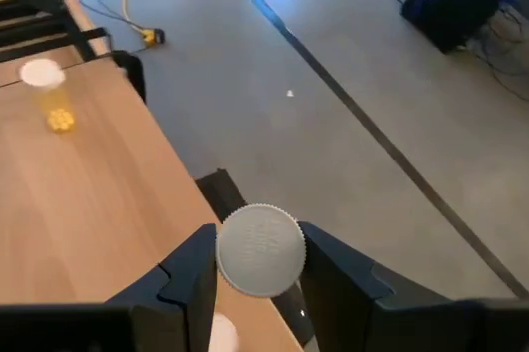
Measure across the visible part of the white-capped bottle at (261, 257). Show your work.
True size ≈ 2.6 cm
Endpoints: (261, 203), (261, 297)
Apparent size = 297 - 203 = 94 px
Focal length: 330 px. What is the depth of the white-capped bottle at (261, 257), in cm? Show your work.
Depth = focal length * true size / apparent size = 330 * 2.6 / 94 = 9.1 cm
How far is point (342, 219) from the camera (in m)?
1.47
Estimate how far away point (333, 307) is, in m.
0.07
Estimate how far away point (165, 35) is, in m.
1.78
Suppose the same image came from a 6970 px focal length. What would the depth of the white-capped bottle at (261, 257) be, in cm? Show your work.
Depth = focal length * true size / apparent size = 6970 * 2.6 / 94 = 192.8 cm
